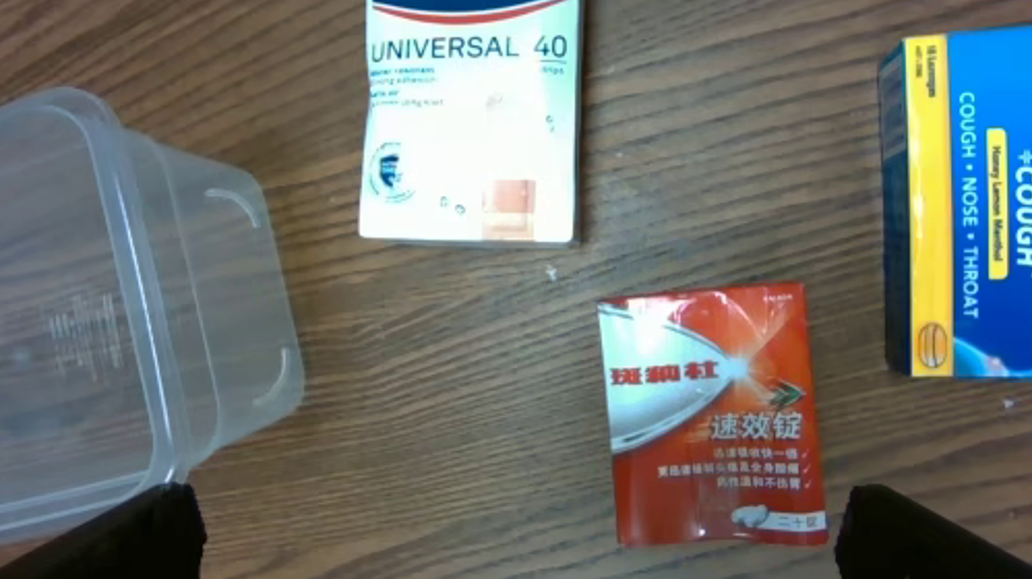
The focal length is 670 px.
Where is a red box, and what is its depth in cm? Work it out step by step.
Location: (714, 414)
Endpoints: (701, 289), (723, 538)
Apparent span = sqrt((723 - 701)^2 + (538 - 289)^2) = 250 px
Physical span: about 8.6 cm
Distance = focal length * physical span / apparent span = 670 * 8.6 / 250 = 23.0 cm
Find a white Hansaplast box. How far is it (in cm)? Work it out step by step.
Location: (472, 89)
Endpoints: (368, 87), (579, 93)
Apparent span = sqrt((579 - 368)^2 + (93 - 87)^2) = 211 px
Physical span: about 7.7 cm
Distance = focal length * physical span / apparent span = 670 * 7.7 / 211 = 24.5 cm
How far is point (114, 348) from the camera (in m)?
0.32
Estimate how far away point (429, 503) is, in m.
0.28
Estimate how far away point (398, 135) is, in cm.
24.1
